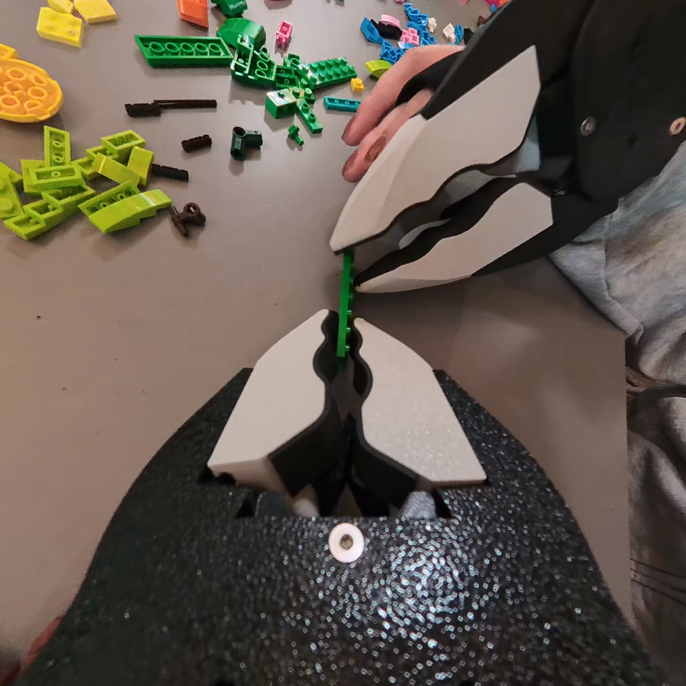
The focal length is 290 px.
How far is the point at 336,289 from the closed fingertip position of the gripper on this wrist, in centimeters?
2.4

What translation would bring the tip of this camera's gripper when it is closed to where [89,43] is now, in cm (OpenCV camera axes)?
(-13.2, -14.5, 0.6)

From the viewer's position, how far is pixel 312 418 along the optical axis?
0.076 metres

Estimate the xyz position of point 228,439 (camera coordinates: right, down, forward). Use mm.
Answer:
(-28, 24, 71)

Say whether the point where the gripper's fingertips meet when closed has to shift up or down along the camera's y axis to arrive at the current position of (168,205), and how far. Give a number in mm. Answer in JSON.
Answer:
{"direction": "up", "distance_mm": 55}

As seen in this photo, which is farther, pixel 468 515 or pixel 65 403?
pixel 65 403

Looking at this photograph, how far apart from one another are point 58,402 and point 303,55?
0.255 metres

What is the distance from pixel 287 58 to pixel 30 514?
275 mm

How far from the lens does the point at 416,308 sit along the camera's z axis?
0.172 meters

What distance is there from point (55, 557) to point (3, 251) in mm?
114

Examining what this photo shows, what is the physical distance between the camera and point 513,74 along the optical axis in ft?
0.320

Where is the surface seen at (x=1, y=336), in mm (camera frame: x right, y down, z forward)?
(-124, -3, 104)

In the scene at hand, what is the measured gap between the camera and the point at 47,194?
0.381ft

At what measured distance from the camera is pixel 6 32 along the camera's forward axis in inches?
5.36

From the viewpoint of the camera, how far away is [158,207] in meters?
0.133

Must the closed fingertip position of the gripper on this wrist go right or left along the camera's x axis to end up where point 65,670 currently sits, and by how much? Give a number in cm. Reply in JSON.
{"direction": "left", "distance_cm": 3.8}

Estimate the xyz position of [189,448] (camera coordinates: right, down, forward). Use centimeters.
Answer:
(-3.7, 2.5, 6.9)

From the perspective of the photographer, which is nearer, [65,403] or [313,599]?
[313,599]

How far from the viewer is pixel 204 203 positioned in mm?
146

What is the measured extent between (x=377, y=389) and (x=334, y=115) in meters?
0.202

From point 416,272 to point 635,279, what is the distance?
222 millimetres

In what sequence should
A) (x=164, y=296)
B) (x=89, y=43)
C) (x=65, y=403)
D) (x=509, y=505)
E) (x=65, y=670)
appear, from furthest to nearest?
(x=89, y=43) > (x=164, y=296) > (x=65, y=403) > (x=509, y=505) > (x=65, y=670)

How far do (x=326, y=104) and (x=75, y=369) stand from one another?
209mm

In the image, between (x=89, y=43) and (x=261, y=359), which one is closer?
(x=261, y=359)

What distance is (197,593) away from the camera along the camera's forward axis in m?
0.043

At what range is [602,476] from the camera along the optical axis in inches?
7.23

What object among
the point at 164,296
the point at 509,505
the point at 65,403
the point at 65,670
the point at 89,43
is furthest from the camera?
the point at 89,43
